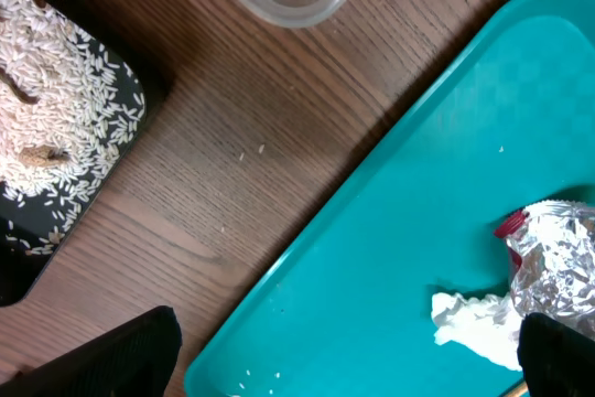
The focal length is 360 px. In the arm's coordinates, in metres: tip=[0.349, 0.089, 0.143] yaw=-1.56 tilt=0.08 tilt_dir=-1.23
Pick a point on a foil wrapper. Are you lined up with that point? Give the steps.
Foil wrapper: pixel (575, 243)
Going straight down, the gripper lands at: (332, 154)
Offset right in the image ≈ 0.156 m
Offset up in the image ≈ -0.051 m
Image right, in the arm's axes = (cos(yaw), sin(yaw)) = (cos(-1.56), sin(-1.56)) = (0.011, -1.000)
Image up, in the arm's axes = (-sin(yaw), cos(yaw)) = (1.000, 0.011)
Move = offset right × image right + offset up × image up = 0.156 × (0.011, -1.000) + (-0.051) × (1.000, 0.011) = (-0.049, -0.157) m
Goal = tip + move = (0.349, 0.089) + (-0.049, -0.157) = (0.300, -0.068) m
Length of the move = √((-0.049)² + (-0.157)²) = 0.164 m
Lined up (within 0.02 m)? 0.164 ≥ 0.02, so no
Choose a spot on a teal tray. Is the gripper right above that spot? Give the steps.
Teal tray: pixel (527, 130)
Going straight down, the gripper lands at: (332, 154)
Offset right in the image ≈ 0.125 m
Offset up in the image ≈ 0.016 m
Image right, in the arm's axes = (cos(yaw), sin(yaw)) = (cos(-1.56), sin(-1.56)) = (0.011, -1.000)
Image up, in the arm's axes = (-sin(yaw), cos(yaw)) = (1.000, 0.011)
Move = offset right × image right + offset up × image up = 0.125 × (0.011, -1.000) + 0.016 × (1.000, 0.011) = (0.017, -0.125) m
Goal = tip + move = (0.349, 0.089) + (0.017, -0.125) = (0.366, -0.036) m
Length of the move = √(0.017² + (-0.125)²) = 0.126 m
Lined up (within 0.02 m)? 0.126 ≥ 0.02, so no
